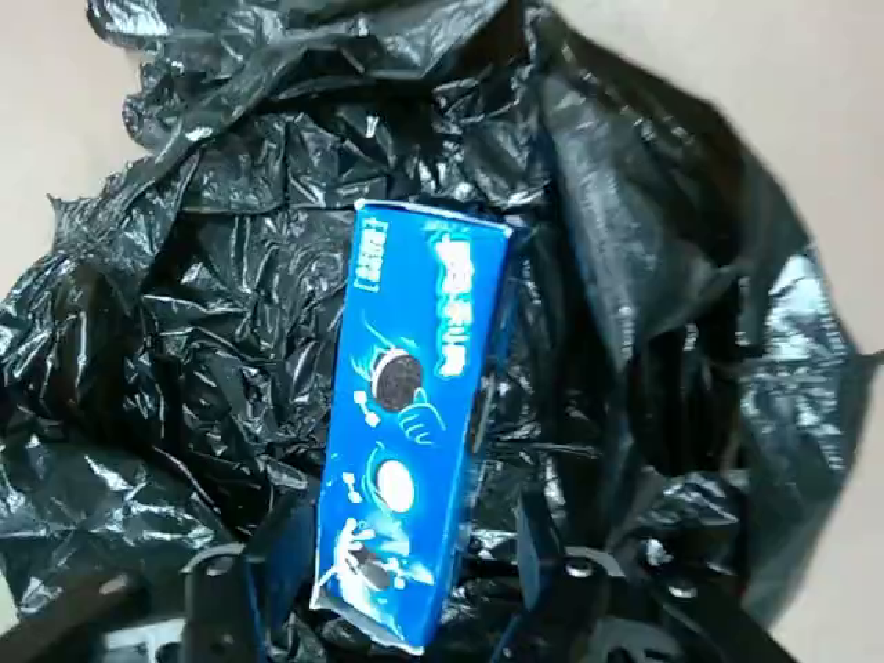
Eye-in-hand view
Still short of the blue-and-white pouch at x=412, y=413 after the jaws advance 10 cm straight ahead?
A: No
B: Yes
A: No
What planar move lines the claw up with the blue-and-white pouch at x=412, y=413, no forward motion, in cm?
Left by 0 cm; up by 2 cm.
